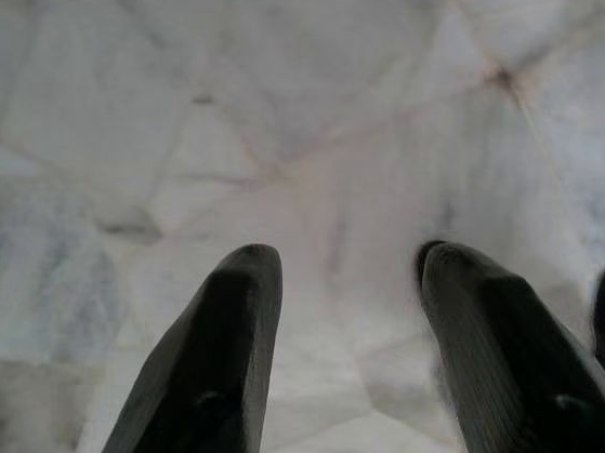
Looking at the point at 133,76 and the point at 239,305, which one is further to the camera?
the point at 133,76

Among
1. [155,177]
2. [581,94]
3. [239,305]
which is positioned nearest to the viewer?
[239,305]

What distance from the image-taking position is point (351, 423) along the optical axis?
0.68m

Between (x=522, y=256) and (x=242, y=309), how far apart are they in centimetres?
65.8

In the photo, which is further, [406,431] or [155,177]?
[155,177]

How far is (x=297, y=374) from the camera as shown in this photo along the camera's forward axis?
2.291 ft

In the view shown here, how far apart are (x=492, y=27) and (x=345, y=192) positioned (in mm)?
334

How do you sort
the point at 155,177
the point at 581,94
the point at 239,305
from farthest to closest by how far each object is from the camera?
the point at 155,177
the point at 581,94
the point at 239,305

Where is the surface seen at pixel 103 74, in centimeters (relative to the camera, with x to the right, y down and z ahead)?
(-38.4, -29.5, 86.5)

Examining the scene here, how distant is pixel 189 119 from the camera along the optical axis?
2.604 ft

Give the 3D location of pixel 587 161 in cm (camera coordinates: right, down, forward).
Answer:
(41.6, -9.5, 62.0)

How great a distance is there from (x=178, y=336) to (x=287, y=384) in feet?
2.22

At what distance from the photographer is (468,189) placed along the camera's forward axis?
25.58 inches

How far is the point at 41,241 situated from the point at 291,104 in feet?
1.80

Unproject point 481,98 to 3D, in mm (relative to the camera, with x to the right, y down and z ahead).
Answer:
(269, -192, 649)

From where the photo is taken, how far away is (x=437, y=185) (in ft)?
2.16

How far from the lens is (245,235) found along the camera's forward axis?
72.1 centimetres

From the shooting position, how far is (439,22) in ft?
2.18

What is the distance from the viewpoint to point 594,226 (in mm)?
617

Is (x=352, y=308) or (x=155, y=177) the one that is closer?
(x=352, y=308)

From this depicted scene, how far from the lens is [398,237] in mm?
669

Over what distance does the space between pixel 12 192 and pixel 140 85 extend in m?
0.33

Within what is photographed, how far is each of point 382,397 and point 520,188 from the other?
38.0 centimetres
